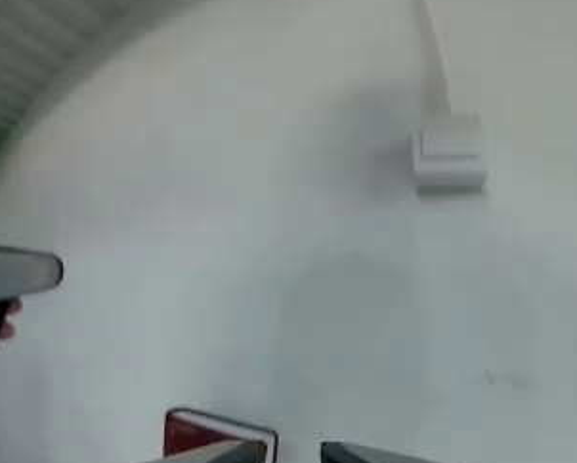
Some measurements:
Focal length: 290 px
1. Distance from camera: which is greater, the surface at x=65, y=320 or the surface at x=488, y=140?
The surface at x=65, y=320.
2. The surface at x=448, y=320 and the surface at x=234, y=222: which one is nearer to the camera?
The surface at x=448, y=320.
3. Check whether the distance from the camera to the surface at x=539, y=286 exceeds 17 cm.
Yep.
4. Looking at this photo, what's the depth of the surface at x=140, y=144?
66.4 cm.
5. what's the real distance the surface at x=149, y=286 to the surface at x=234, y=222
20.6 cm.
6. Checking: how far is the surface at x=149, y=286 from my camera right now?
50.0 cm.
7. how far away is the surface at x=488, y=140 from the surface at x=539, y=286
19.3 cm.
